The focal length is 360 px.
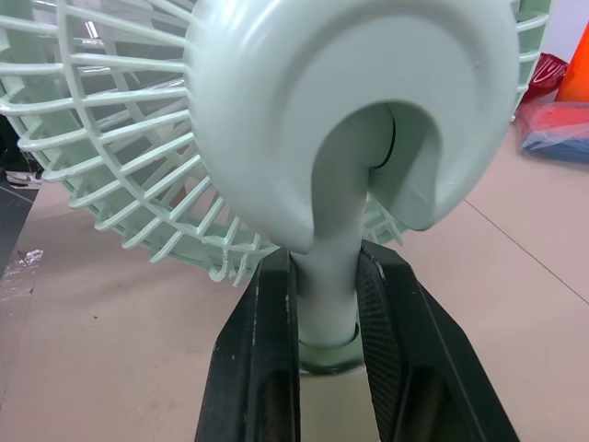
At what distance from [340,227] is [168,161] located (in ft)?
0.135

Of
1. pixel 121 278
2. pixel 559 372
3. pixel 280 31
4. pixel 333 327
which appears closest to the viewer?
pixel 280 31

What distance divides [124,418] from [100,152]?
161 mm

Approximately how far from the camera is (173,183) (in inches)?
3.27

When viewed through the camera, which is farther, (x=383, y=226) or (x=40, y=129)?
(x=383, y=226)

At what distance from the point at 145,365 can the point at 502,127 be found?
0.209 metres

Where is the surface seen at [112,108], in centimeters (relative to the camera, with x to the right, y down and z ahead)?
(-3.9, -2.4, 7.6)

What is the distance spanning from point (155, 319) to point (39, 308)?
8.4 cm

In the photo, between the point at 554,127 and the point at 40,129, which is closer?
the point at 40,129

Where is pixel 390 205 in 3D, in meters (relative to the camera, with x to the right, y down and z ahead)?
(0.018, -0.003, 0.069)

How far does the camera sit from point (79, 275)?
261 millimetres

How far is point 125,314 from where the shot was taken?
231 mm

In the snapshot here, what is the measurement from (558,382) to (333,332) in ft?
0.532

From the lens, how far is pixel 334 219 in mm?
73

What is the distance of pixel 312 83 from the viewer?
0.055 meters

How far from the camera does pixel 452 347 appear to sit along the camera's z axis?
0.062m

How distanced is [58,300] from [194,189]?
0.220 meters

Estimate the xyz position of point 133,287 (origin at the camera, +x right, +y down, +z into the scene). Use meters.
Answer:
(-0.112, 0.046, 0.249)

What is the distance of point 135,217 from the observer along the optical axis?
8.4cm

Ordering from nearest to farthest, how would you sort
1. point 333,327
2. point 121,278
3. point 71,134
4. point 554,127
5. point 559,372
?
point 71,134 → point 333,327 → point 559,372 → point 121,278 → point 554,127

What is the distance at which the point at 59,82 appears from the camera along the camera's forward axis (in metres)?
0.073

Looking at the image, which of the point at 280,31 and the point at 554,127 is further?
the point at 554,127

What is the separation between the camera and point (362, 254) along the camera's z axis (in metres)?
0.081
